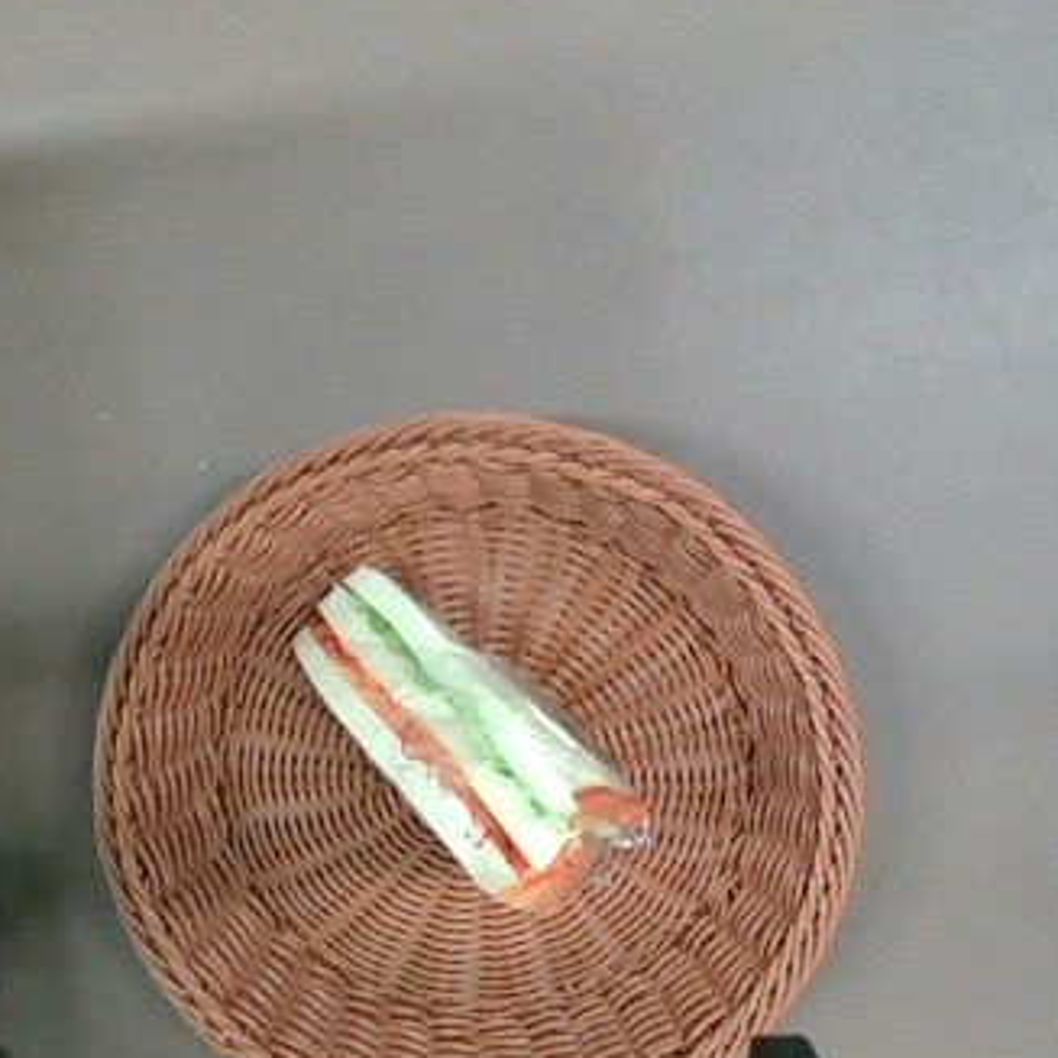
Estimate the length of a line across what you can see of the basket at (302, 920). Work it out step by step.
Real span: about 29.0 cm
Edges: (112, 677), (846, 887)
Span in pixels = sqrt((846 - 112)^2 + (887 - 677)^2) = 763 px
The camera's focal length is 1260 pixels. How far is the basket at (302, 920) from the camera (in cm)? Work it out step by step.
Distance = focal length * real span / span in pixels = 1260 * 29.0 / 763 = 47.9 cm
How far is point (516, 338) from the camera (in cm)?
50.3
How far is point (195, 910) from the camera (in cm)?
50.6
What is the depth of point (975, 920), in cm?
54.4
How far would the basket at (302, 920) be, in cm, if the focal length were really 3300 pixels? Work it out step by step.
Distance = focal length * real span / span in pixels = 3300 * 29.0 / 763 = 125.4 cm
